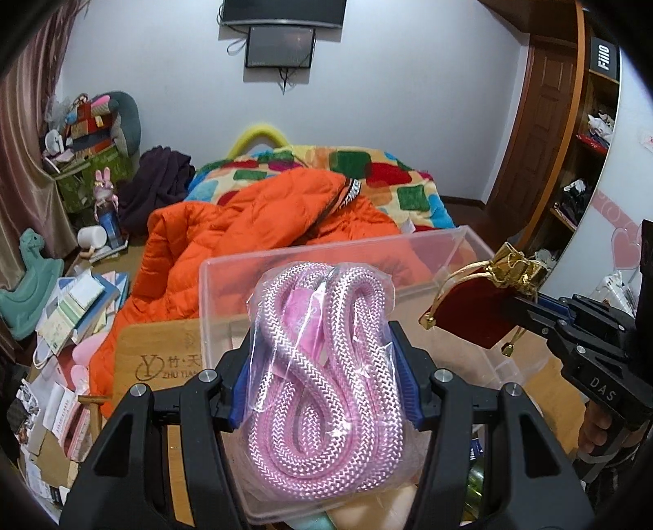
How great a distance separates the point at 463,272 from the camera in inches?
5.48

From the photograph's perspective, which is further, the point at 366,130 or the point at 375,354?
the point at 366,130

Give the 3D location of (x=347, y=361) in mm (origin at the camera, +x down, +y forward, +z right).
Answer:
(37, 88, 8)

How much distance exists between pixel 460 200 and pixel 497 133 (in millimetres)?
809

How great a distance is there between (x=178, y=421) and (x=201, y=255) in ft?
0.873

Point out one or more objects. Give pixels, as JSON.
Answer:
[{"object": "bagged pink rope", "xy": [327, 379]}, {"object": "clear box", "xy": [429, 253]}]

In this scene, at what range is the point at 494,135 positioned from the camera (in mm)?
1723

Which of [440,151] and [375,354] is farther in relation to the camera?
[440,151]

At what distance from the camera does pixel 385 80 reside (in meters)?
1.345

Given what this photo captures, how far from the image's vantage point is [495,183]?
197.3 centimetres

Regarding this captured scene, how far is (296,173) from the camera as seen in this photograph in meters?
0.352

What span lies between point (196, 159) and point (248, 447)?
1799 mm

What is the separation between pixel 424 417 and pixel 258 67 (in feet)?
5.628

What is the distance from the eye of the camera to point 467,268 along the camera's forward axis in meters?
0.137

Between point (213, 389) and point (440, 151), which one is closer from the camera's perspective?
point (213, 389)

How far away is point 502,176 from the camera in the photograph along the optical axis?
1863 mm

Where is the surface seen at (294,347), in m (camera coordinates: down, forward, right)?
(0.032, 0.092, -0.012)

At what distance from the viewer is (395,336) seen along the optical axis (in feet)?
0.326
